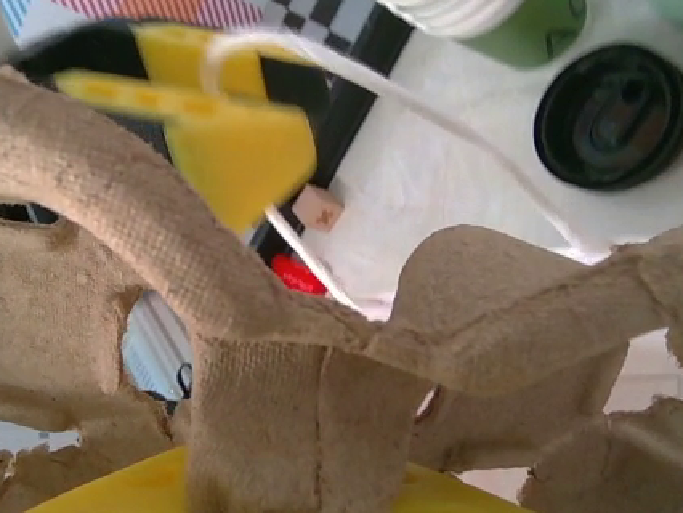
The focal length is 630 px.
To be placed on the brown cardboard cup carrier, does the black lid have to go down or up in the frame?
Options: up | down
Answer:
down
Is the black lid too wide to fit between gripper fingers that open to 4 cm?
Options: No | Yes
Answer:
Yes
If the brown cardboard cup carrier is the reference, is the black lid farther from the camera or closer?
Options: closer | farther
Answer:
farther
